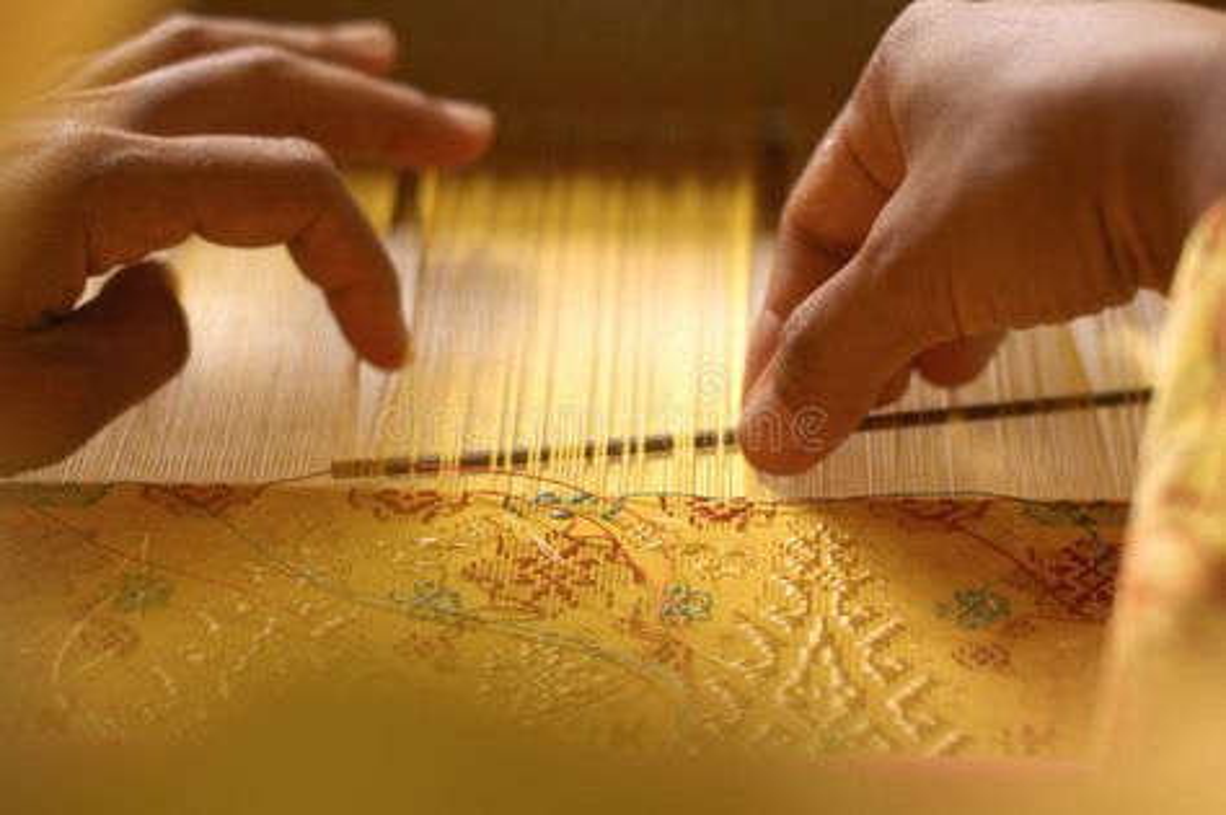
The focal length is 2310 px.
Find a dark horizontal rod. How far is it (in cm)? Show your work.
Position in the image: (720, 435)
Edge pixels: (332, 474), (1147, 397)
Size in the image = sqrt((1147 - 332)^2 + (474 - 397)^2) = 819 px
Actual size: about 16.0 cm
Distance = focal length * actual size / size in the image = 2310 * 16.0 / 819 = 45.1 cm
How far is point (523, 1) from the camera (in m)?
0.559
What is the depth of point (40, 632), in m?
0.409
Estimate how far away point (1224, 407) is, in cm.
32.8
